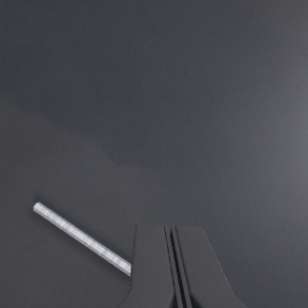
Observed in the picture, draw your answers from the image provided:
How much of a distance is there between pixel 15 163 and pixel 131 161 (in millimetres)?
50

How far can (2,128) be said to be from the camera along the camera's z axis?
173 mm

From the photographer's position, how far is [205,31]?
19.6 centimetres

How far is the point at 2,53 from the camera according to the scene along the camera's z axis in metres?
0.19

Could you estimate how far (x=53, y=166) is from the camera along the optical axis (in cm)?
16.6

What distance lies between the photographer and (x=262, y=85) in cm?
18.3

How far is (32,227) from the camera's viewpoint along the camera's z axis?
0.508ft

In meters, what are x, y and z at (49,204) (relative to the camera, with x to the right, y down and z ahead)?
(-0.043, 0.021, 0.159)

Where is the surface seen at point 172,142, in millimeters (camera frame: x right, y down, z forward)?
(8, -5, 171)

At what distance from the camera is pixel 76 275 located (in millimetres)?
148

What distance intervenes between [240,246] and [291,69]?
0.286 ft

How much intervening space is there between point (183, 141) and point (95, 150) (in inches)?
1.50

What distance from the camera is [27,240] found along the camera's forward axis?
15.3 centimetres

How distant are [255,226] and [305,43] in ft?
0.31

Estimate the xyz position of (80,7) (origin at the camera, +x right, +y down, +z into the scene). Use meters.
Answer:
(-0.038, -0.075, 0.202)

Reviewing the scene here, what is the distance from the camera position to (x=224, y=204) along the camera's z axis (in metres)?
0.16
